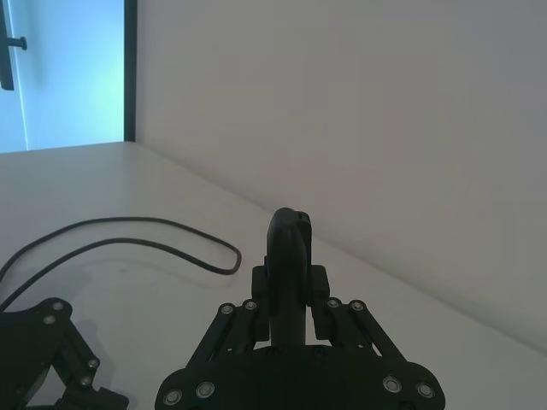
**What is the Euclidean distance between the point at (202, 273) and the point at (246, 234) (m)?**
0.106m

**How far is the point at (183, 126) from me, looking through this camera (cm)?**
62.3cm

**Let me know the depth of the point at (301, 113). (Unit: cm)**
46.6cm

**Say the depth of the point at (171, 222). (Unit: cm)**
44.1cm

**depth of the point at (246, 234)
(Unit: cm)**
45.4cm

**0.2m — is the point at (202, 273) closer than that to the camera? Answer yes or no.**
no

